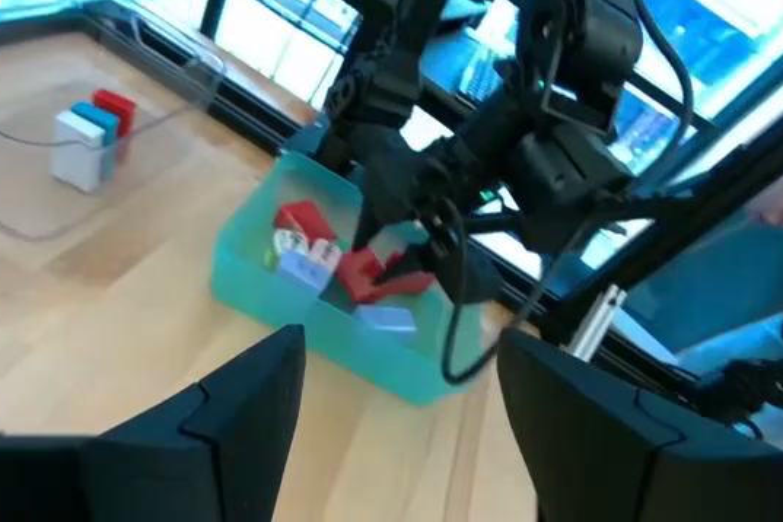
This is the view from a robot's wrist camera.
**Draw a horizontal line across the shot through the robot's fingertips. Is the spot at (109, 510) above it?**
No

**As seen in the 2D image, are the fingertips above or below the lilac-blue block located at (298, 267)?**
Below

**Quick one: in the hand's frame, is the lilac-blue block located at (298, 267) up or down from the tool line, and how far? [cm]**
down: 8.9

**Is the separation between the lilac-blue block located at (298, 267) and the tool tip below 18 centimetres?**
No

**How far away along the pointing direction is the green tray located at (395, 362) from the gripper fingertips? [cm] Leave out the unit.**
26.6

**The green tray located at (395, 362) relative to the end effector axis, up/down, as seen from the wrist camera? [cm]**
down: 16.8

